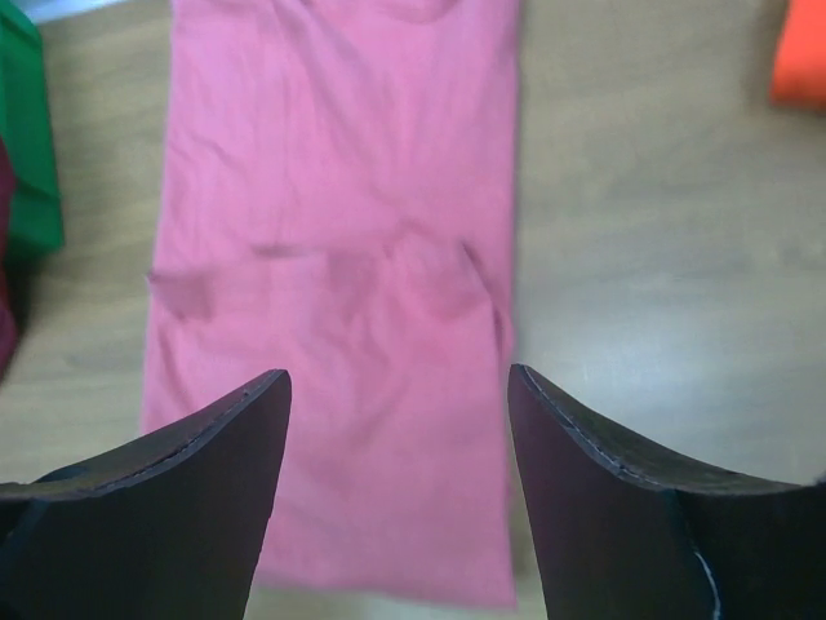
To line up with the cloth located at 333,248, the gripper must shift left.
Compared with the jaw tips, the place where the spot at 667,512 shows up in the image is lower.
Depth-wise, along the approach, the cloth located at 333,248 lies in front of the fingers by 6 inches.
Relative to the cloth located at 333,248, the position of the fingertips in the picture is lower.
